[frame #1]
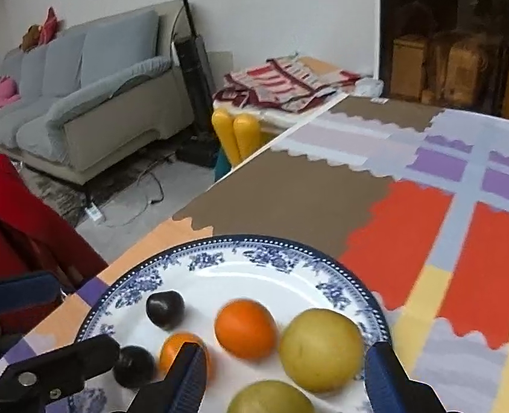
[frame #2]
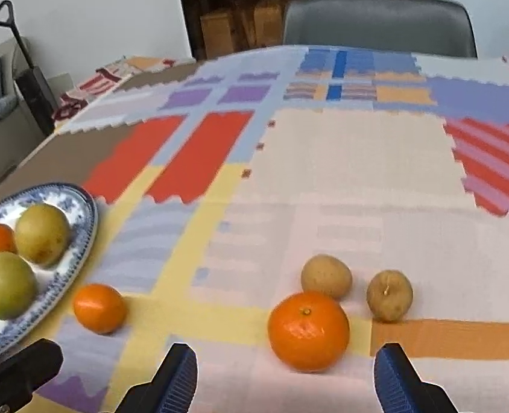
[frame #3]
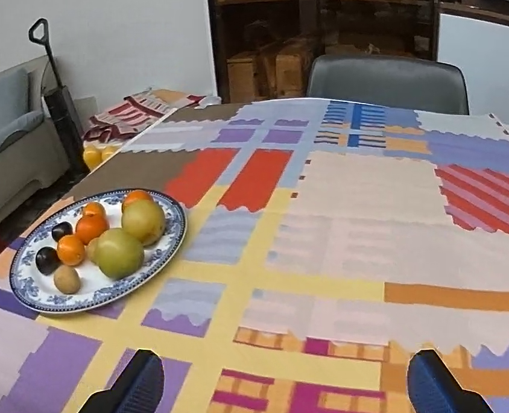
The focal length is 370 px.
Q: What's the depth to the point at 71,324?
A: About 0.30 m.
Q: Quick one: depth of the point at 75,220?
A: It's 0.45 m away.
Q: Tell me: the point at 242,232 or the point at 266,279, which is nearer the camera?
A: The point at 266,279 is closest.
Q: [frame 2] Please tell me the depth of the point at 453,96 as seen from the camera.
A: Estimated at 0.42 m.
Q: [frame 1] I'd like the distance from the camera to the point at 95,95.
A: I'd estimate 1.58 m.
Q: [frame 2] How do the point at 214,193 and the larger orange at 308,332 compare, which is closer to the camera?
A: The larger orange at 308,332 is closest.
